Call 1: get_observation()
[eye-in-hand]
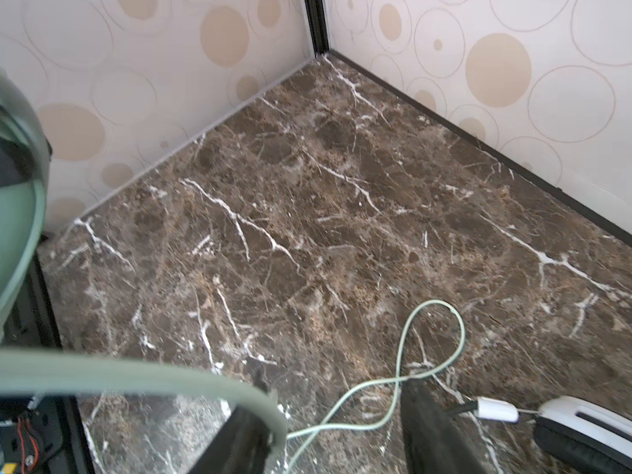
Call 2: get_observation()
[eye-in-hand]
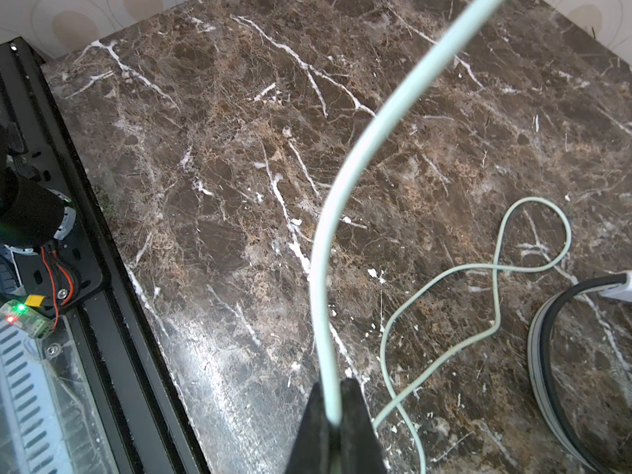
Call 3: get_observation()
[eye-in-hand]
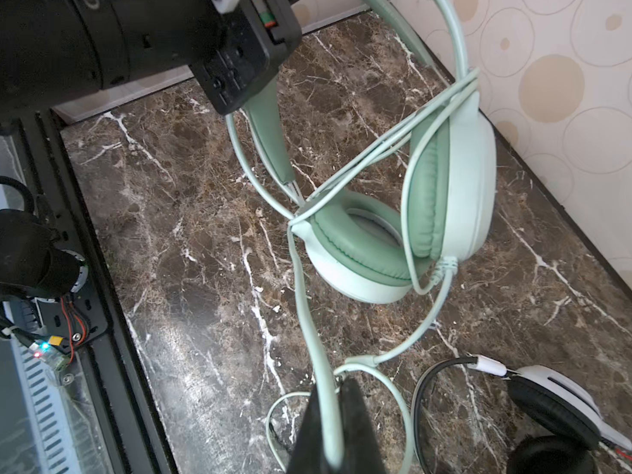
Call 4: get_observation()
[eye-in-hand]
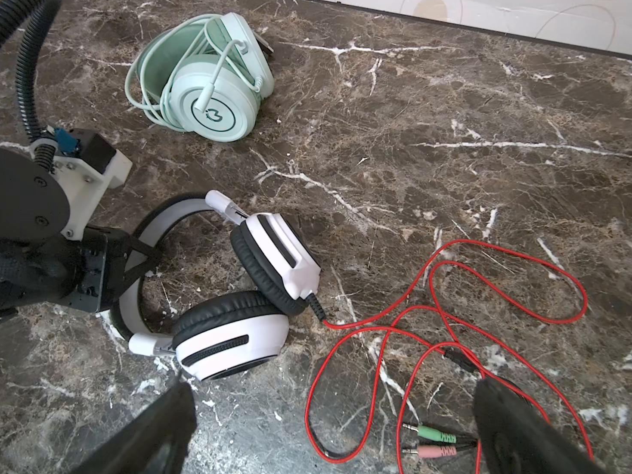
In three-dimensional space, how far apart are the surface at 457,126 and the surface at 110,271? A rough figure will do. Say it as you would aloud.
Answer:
Forty-two centimetres.
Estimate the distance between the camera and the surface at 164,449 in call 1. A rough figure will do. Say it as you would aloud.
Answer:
Thirty-eight centimetres.
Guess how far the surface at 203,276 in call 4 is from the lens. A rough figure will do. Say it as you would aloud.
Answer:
Thirty-six centimetres.
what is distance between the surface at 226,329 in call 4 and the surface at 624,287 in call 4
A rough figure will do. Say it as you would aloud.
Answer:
Forty centimetres.
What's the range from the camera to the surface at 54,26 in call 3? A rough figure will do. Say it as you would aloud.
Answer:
Nine centimetres.
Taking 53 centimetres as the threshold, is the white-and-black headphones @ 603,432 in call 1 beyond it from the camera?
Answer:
No.
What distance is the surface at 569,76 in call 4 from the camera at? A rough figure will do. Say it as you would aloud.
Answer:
Thirty-eight centimetres.
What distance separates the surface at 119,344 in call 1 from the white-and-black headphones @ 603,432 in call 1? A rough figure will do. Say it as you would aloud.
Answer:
Fifty-seven centimetres.
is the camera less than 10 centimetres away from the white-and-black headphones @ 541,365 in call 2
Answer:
No.
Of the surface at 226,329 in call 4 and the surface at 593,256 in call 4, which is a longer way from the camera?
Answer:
The surface at 593,256 in call 4.
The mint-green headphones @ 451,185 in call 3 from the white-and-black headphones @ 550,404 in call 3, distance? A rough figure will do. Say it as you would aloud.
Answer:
Thirty-two centimetres.
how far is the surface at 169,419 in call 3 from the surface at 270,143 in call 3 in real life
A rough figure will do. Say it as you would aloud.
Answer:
Thirty-seven centimetres.
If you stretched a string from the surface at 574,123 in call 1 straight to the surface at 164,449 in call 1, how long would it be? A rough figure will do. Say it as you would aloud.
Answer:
Sixty-seven centimetres.
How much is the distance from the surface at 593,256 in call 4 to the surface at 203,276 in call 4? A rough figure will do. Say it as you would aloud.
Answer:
Forty-four centimetres.
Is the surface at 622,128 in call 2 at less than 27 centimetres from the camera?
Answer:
No.
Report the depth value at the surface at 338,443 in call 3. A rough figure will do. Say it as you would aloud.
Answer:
Seven centimetres.
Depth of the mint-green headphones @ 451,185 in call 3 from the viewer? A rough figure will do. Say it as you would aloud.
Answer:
Eighteen centimetres.
